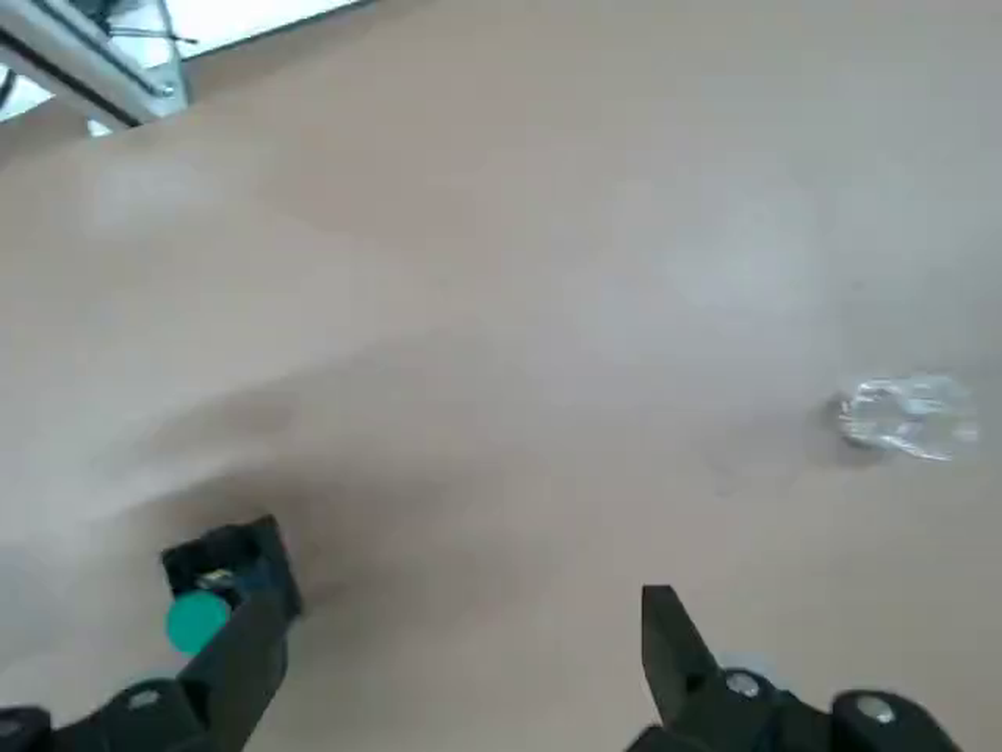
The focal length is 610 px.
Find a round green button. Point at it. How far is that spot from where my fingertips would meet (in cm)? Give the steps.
Where the fingertips would meet: at (469, 591), depth ≈ 15.6 cm
Round green button: at (199, 611), depth ≈ 37.4 cm
Forward = object depth - fingertip depth = 37.4 - 15.6 = 21.8 cm
Right of the fingertips ≈ -18.0 cm
Down from the fingertips ≈ 9.0 cm
Straight-line distance = sqrt(forward^2 + right^2 + down^2) = sqrt(21.8^2 + (-18.0)^2 + 9.0^2) = 29.7 cm
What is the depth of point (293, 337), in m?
0.444
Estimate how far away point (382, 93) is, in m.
0.443
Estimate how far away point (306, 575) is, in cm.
44.2
